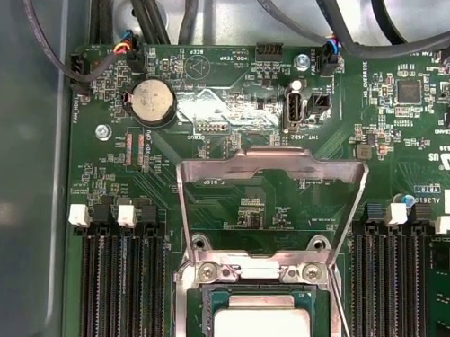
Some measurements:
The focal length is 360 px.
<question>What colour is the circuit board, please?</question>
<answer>The circuit board is green.</answer>
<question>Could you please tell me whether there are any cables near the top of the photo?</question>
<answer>Yes, there are.</answer>
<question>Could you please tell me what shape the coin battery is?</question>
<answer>The coin battery is round.</answer>
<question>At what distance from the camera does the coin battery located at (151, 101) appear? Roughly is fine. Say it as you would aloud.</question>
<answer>sixteen centimetres</answer>
